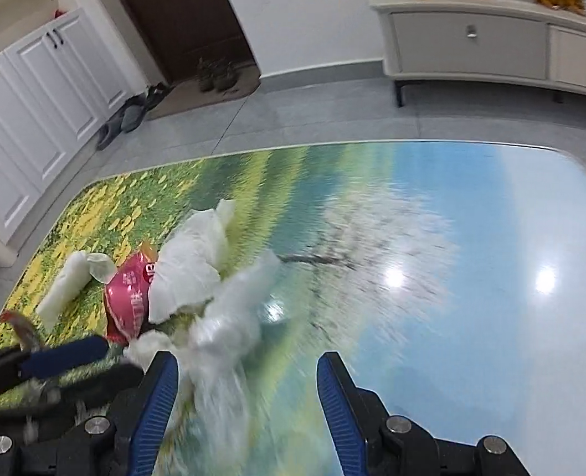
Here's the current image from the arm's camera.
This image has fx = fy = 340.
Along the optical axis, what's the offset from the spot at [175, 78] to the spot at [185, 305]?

-2095 mm

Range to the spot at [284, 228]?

242 mm

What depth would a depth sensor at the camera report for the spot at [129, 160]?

1584 mm

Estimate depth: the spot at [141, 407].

78 mm

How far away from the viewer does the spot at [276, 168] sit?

292 mm

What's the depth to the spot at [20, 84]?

1298 mm

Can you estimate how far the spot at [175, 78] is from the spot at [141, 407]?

2671 mm

